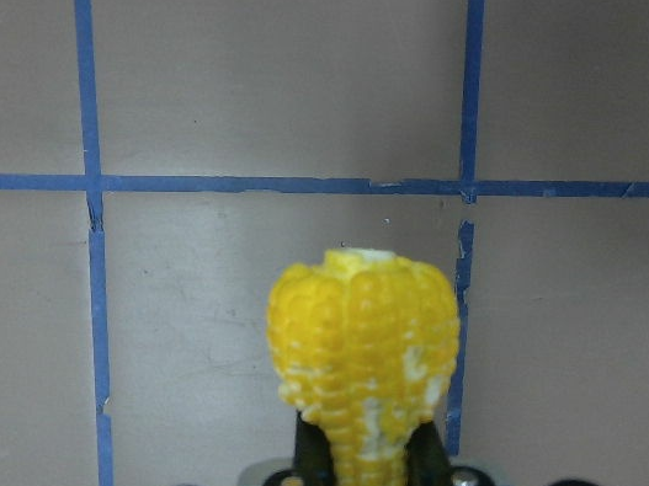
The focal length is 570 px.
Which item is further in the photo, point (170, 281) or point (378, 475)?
point (170, 281)

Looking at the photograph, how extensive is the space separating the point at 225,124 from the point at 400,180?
115 millimetres

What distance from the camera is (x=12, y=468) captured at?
0.395m

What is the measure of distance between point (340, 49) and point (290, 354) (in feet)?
0.857

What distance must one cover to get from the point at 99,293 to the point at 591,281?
0.323 metres

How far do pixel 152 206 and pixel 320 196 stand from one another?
0.108 m

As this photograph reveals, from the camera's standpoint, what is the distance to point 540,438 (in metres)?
0.399

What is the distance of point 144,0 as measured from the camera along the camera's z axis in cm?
33.9

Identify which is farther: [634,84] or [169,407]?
[169,407]

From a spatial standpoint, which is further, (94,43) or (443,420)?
(443,420)

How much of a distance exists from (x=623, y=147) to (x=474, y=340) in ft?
0.510

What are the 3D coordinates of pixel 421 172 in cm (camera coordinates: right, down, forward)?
(6.2, -4.5, 36.2)

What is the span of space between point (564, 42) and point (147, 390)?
350 millimetres

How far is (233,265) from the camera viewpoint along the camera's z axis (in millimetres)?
371

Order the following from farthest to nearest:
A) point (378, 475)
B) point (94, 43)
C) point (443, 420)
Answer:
1. point (443, 420)
2. point (94, 43)
3. point (378, 475)

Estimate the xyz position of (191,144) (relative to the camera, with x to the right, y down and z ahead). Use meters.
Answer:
(-0.083, -0.062, 0.356)

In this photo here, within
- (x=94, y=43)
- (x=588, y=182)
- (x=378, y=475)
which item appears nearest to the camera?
(x=378, y=475)

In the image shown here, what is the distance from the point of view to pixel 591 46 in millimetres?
350

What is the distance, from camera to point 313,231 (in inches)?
14.48

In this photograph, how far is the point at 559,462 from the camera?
1.319 feet

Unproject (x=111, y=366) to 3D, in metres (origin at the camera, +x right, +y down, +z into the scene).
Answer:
(-0.143, 0.083, 0.382)

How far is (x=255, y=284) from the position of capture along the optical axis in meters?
0.374

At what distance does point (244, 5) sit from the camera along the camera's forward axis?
34.0cm
